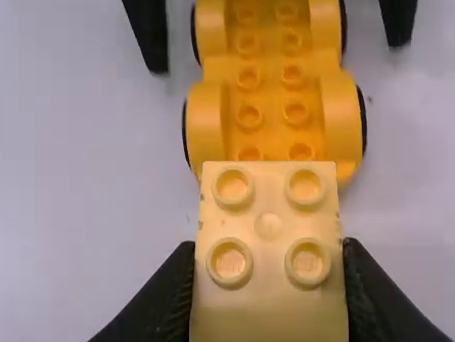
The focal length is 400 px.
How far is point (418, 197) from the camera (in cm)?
14.1
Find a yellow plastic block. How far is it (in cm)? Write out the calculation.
Pixel: (269, 290)
Edges: (195, 259), (342, 259)
Span in pixels = 342 − 195 = 147 px
Real span ≈ 3.1 cm
Depth = focal length × real span ÷ span in pixels = 400 × 3.1 ÷ 147 = 8.4 cm
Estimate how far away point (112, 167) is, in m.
0.156
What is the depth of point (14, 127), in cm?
17.0
